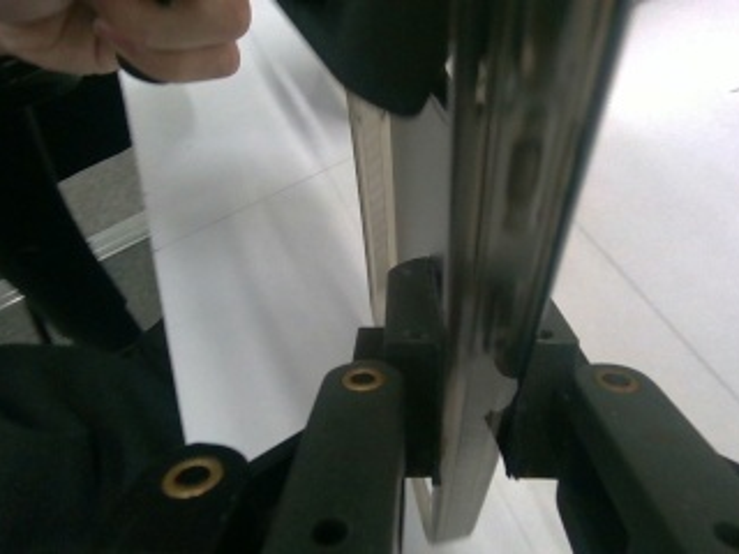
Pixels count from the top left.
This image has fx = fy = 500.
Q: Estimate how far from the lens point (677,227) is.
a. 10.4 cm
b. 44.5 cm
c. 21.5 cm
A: c.
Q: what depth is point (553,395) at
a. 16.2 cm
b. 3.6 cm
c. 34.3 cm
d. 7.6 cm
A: d.
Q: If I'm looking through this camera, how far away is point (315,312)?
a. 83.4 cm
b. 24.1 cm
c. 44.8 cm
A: b.
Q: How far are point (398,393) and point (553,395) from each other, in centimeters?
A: 2.6 cm
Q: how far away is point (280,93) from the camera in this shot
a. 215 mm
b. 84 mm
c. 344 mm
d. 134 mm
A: c.
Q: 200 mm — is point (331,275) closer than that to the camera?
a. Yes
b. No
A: b.
